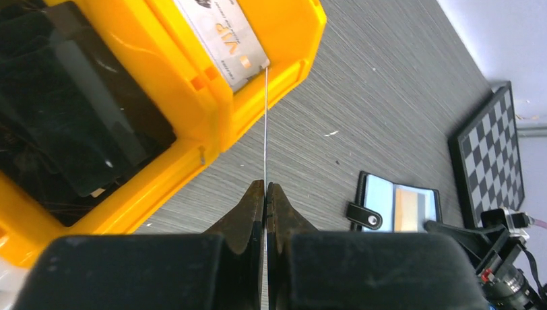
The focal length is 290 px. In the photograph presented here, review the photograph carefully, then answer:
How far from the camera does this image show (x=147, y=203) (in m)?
0.184

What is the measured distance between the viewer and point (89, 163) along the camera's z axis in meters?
0.179

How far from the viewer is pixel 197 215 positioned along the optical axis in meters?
0.249

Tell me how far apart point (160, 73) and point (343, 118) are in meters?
0.242

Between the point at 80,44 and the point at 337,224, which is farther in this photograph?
the point at 337,224

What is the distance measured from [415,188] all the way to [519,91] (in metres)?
0.470

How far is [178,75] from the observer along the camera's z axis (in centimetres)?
16.2

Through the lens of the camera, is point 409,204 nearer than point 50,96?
No

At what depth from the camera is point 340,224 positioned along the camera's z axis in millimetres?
359

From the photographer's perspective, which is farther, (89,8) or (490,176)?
(490,176)

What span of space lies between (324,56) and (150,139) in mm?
224

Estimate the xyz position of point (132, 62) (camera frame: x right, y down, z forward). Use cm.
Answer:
(-9.2, -6.1, 18.8)

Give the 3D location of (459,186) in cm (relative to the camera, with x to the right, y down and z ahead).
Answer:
(35.1, 5.9, 55.1)

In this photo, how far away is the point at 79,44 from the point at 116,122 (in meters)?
0.052

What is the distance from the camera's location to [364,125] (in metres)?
0.385

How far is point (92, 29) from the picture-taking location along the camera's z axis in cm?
18.4

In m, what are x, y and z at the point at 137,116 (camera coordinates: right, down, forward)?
(-0.094, -0.026, 0.199)

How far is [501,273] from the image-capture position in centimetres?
38.1

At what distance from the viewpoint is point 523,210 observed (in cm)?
74.4

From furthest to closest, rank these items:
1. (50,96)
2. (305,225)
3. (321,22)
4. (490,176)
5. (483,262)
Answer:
(490,176) > (483,262) > (321,22) > (50,96) > (305,225)

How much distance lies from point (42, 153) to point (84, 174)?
25mm

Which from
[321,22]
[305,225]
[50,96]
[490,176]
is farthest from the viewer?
[490,176]

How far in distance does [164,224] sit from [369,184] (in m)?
0.257
